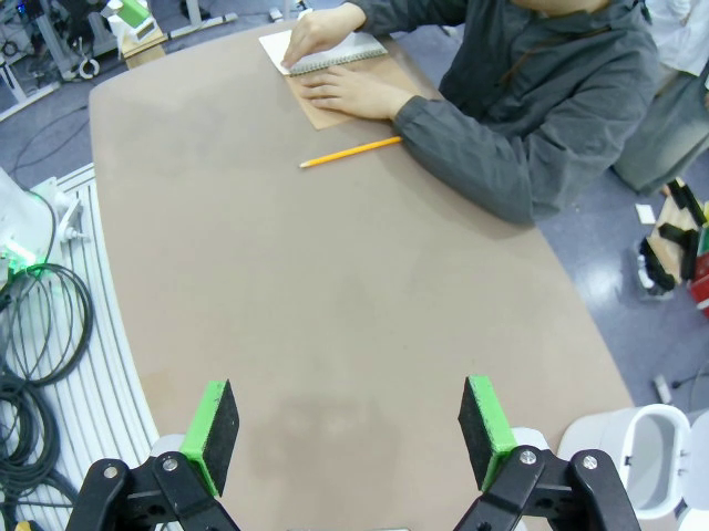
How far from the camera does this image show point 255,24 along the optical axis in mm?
1963

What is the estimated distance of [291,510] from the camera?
0.397 metres

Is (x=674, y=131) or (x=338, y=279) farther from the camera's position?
(x=674, y=131)

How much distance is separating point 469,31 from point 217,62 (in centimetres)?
46.3

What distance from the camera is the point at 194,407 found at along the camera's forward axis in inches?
16.94

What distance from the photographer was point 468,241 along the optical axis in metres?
0.548

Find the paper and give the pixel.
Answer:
(280, 48)

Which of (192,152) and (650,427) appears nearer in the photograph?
(650,427)

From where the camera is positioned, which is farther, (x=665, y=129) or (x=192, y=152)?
(x=665, y=129)

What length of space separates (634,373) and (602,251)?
0.589 meters

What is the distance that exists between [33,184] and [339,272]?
5.875ft

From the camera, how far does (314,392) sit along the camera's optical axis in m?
0.453

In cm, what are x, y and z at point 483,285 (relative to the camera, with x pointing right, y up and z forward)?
(17.4, -1.6, 52.5)

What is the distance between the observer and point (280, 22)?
0.704m

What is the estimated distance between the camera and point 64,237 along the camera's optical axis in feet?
1.988

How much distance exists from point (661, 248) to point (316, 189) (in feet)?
6.142

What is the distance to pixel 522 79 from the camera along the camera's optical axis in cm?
55.4

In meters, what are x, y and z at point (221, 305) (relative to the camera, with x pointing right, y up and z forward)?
(-0.166, -0.040, 0.479)
